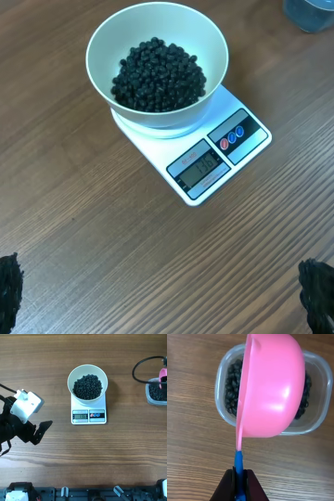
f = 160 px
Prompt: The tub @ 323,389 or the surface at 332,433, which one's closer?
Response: That would be the tub @ 323,389.

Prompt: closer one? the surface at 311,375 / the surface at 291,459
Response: Should be the surface at 311,375.

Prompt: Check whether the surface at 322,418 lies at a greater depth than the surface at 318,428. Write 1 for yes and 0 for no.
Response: 0

